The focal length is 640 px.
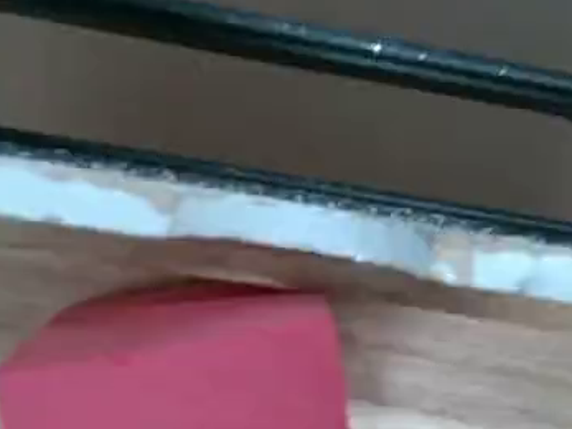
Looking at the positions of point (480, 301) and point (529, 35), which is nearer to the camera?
point (480, 301)

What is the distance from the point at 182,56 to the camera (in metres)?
0.255

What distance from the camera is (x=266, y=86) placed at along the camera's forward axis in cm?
26.0

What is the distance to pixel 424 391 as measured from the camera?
7.30 inches

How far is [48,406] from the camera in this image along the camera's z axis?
104 millimetres

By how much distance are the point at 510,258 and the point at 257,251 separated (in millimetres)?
42

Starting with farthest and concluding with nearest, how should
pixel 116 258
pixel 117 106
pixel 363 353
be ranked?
pixel 117 106 > pixel 363 353 > pixel 116 258

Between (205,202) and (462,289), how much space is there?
4.6 centimetres

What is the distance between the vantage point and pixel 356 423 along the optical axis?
18.5 cm

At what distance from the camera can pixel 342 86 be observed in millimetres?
263

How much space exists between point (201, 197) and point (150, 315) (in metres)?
0.032

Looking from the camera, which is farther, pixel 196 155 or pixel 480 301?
pixel 196 155

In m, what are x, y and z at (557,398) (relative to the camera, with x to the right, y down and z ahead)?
(0.082, 0.056, 0.190)

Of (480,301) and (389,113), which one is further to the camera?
(389,113)

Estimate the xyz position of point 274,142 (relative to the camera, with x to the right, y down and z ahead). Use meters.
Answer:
(-0.005, -0.029, 0.264)

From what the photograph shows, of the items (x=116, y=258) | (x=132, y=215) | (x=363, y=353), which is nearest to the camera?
(x=132, y=215)

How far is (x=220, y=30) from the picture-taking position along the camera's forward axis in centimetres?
13.1

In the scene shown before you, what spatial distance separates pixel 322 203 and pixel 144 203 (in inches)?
1.16

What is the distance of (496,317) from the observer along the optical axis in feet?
0.441

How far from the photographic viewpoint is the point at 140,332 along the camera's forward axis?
113 mm

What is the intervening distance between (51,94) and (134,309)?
151 mm

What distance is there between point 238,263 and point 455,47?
183mm

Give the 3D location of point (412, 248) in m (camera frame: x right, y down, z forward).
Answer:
(0.021, 0.006, 0.106)
